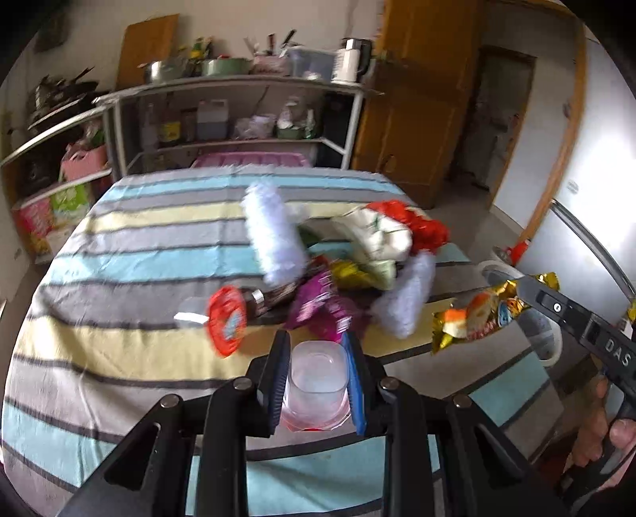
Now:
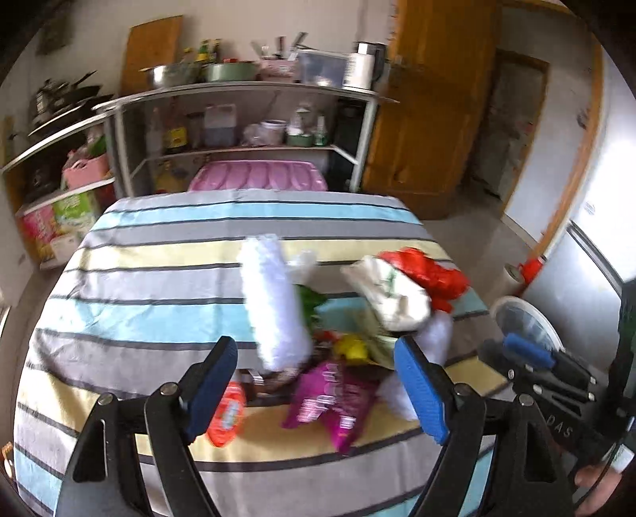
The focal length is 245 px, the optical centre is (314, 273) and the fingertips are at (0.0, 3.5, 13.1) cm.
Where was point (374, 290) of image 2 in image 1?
[362, 230]
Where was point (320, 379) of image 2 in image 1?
[316, 284]
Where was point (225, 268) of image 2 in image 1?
[228, 221]
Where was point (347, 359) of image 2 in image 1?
[340, 278]
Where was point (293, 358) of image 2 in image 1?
[292, 271]
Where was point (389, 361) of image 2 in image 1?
[379, 284]
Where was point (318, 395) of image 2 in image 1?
[315, 296]
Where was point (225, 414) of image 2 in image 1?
[227, 323]
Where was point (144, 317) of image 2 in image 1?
[151, 261]
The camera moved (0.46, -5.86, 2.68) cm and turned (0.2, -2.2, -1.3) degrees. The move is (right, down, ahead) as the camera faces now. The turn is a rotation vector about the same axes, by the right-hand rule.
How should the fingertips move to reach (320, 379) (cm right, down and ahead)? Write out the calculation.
In image 1: (316, 284)
Lens distortion: too large to triangulate
Depth by eye ≈ 14.3 cm
Right of the camera ≈ 0.4 cm
Down from the camera ≈ 6.6 cm
Offset = (right, down, depth) - fingertips = (0.4, 6.6, 14.3) - (0.0, 3.5, 13.1) = (0.4, 3.1, 1.2) cm
Would the fingertips close on that exact spot? no
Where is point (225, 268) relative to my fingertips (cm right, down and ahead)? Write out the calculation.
In image 1: (228, 221)
Lens distortion: too large to triangulate
Depth by eye ≈ 25.9 cm
Right of the camera ≈ -9.8 cm
Down from the camera ≈ -0.5 cm
Offset = (right, down, depth) - fingertips = (-9.8, -0.5, 25.9) - (0.0, 3.5, 13.1) = (-9.8, -4.0, 12.8) cm
Would the fingertips close on that exact spot? no
